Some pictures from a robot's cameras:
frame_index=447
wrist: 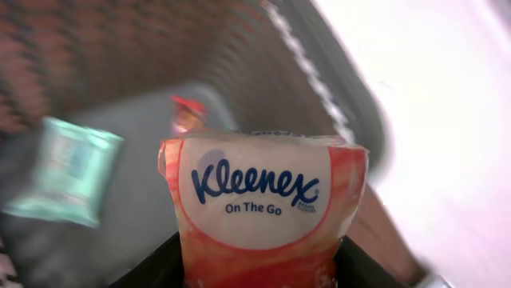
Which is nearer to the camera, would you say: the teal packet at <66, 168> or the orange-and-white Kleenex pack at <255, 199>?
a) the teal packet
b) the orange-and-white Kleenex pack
b

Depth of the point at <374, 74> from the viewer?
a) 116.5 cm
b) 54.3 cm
b

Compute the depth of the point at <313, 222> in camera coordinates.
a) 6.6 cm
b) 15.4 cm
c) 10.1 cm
a

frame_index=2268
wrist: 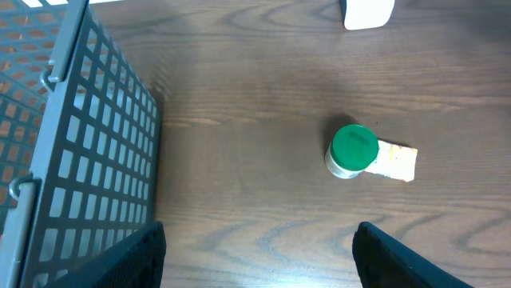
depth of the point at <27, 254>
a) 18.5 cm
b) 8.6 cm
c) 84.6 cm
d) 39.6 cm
a

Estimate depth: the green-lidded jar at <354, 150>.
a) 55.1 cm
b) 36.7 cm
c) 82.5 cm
b

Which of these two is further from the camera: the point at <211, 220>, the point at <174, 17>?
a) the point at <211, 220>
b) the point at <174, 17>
b

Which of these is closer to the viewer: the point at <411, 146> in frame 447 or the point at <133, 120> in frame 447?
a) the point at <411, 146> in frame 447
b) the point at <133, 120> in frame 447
b

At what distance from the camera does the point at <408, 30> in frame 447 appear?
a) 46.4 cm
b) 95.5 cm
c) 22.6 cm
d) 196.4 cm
a

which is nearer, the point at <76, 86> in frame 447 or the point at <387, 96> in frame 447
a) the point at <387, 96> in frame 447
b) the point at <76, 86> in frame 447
b

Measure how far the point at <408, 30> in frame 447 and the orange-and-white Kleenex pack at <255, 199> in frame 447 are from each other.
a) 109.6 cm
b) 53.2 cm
b

